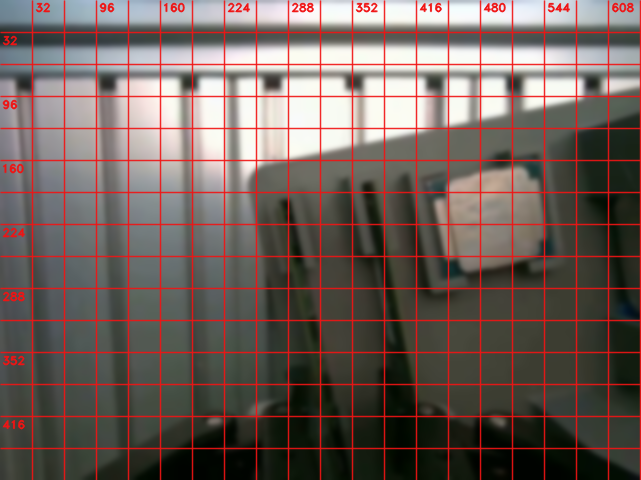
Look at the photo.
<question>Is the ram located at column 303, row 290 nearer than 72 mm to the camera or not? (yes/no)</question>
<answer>No</answer>
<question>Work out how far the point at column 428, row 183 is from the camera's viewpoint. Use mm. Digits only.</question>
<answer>179</answer>
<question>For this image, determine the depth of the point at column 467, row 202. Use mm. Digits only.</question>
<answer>176</answer>
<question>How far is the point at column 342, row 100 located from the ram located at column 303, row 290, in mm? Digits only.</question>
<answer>96</answer>
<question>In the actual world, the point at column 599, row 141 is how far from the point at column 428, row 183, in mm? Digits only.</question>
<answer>80</answer>
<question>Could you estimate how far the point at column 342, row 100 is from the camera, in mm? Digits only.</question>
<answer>195</answer>
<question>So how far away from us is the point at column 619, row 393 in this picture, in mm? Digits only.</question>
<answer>200</answer>
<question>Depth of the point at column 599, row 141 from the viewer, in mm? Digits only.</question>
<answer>177</answer>
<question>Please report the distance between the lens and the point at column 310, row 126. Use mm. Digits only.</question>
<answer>194</answer>
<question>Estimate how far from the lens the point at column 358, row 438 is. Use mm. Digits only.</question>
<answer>196</answer>
